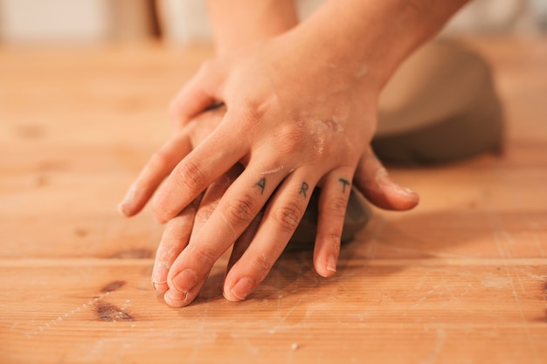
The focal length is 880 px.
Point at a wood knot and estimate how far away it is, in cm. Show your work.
Pixel: (111, 312)
Endpoints: (95, 307), (134, 319)
Span in pixels = sqrt((134 - 95)^2 + (319 - 307)^2) = 41 px
Actual span ≈ 2.4 cm
Depth = focal length * actual span / span in pixels = 880 * 2.4 / 41 = 51.5 cm
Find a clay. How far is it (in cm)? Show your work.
Pixel: (425, 121)
Endpoints: (293, 249), (485, 62)
Span in pixels = sqrt((485 - 293)^2 + (249 - 62)^2) = 268 px
Actual span ≈ 20.9 cm
Depth = focal length * actual span / span in pixels = 880 * 20.9 / 268 = 68.6 cm
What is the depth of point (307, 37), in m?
0.589
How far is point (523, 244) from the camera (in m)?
0.568
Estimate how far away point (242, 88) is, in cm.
57.2
